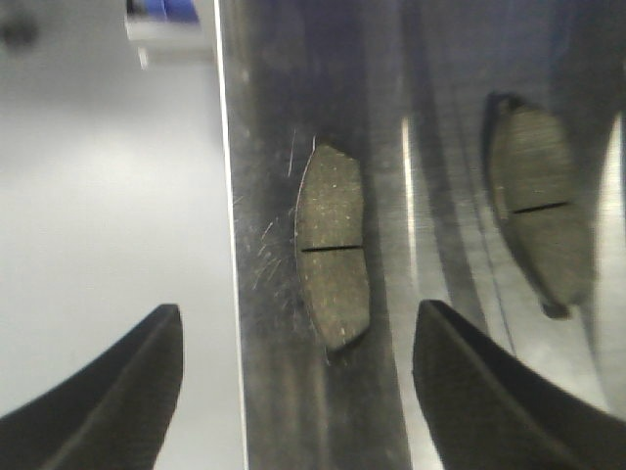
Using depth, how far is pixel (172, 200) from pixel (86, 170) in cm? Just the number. 19.2
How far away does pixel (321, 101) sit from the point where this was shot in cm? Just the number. 26.3
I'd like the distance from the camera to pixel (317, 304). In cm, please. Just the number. 23.8
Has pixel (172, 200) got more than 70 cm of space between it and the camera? yes
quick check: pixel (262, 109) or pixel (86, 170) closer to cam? pixel (262, 109)
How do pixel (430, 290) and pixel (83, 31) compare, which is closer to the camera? pixel (430, 290)
